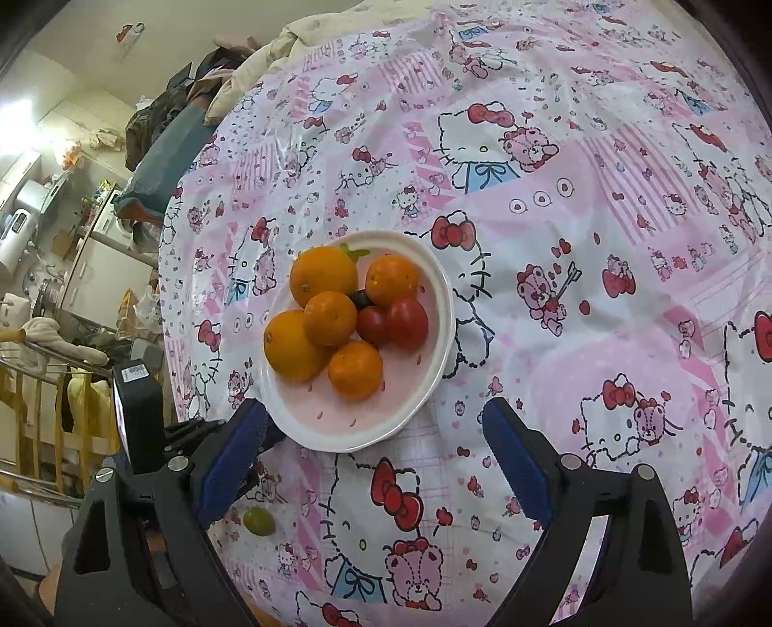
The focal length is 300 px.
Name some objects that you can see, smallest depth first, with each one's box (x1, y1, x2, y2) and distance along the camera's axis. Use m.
1. red tomato: [386, 298, 428, 352], 0.215 m
2. orange fruit: [328, 341, 383, 401], 0.218 m
3. orange fruit: [365, 254, 419, 307], 0.226 m
4. orange fruit: [304, 291, 357, 347], 0.226 m
5. green lime: [242, 506, 276, 536], 0.228 m
6. red tomato: [356, 306, 389, 347], 0.233 m
7. orange fruit: [263, 310, 330, 382], 0.239 m
8. orange fruit: [290, 246, 358, 308], 0.249 m
9. white plate: [258, 231, 455, 452], 0.250 m

